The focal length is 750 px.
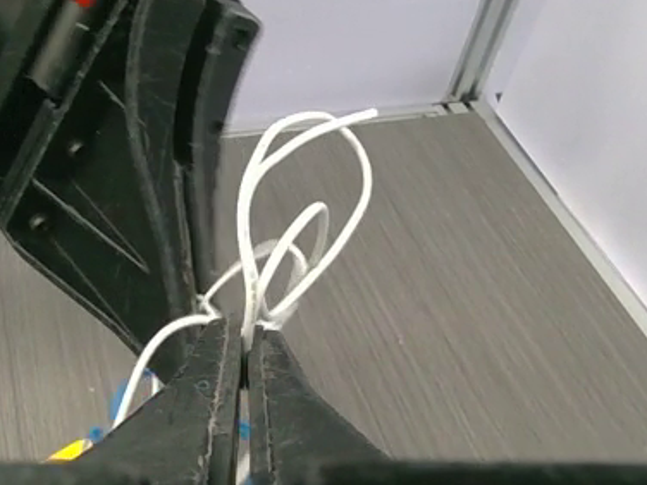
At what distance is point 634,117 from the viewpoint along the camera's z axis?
0.720 m

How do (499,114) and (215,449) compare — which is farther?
(499,114)

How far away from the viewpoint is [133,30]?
21.3 centimetres

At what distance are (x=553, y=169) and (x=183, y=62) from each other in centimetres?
66.8

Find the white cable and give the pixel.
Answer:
[307,212]

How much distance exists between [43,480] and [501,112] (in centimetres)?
91.2

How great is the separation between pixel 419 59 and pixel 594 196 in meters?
0.261

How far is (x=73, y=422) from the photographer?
532mm

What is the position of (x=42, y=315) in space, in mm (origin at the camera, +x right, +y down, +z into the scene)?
(-230, 60, 588)

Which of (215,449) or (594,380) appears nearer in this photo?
(215,449)

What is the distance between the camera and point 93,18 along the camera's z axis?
21.6cm

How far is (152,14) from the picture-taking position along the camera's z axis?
0.213 meters

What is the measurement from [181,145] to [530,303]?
520 mm

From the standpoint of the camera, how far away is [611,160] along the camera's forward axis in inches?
29.55

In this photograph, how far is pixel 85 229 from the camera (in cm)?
23.9

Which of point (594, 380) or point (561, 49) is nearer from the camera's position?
point (594, 380)

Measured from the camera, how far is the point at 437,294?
0.682 meters

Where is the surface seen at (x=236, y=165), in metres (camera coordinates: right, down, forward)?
(-0.090, -0.077, 0.753)
